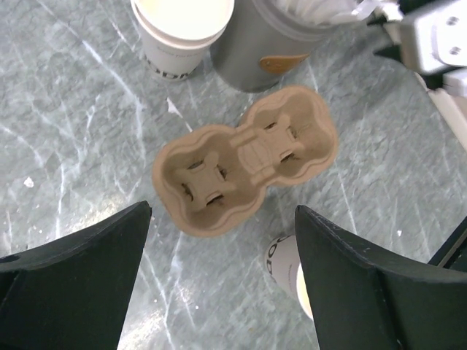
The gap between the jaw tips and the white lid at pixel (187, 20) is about 17.8 centimeters.
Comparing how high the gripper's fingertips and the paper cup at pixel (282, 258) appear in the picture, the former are higher.
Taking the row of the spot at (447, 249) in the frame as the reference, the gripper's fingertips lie above it.
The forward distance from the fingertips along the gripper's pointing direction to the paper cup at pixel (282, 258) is 4.8 centimeters.
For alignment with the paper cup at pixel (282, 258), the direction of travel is right.
